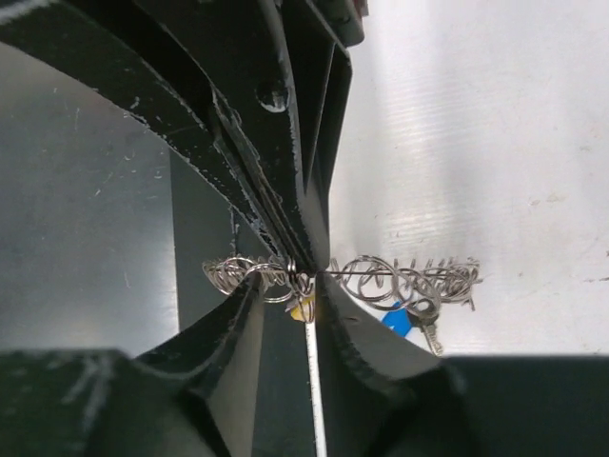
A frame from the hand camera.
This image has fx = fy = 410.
Q1. Can you tell how far the point at (219, 230) is from the camera? Measure in cm. Return JSON.
A1. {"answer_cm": 39.0}

Q2. Say the depth of the point at (506, 311). Measure in cm. Return JSON.
A2. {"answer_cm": 31.4}

Q3. Distance of the point at (239, 236) relative to the point at (506, 311)? Measure in cm. Return JSON.
A3. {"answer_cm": 23.2}

Q4. Checking: how far is the point at (239, 236) from my camera right now? Measure in cm. Return JSON.
A4. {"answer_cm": 38.4}

Q5. How far does the point at (604, 161) lie from the point of view of this shot? Measure in cm. Return JSON.
A5. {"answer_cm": 30.4}

Q6. For the log: distance between the point at (605, 331) and the point at (219, 230)? Measure in cm. Return JSON.
A6. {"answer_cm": 31.8}

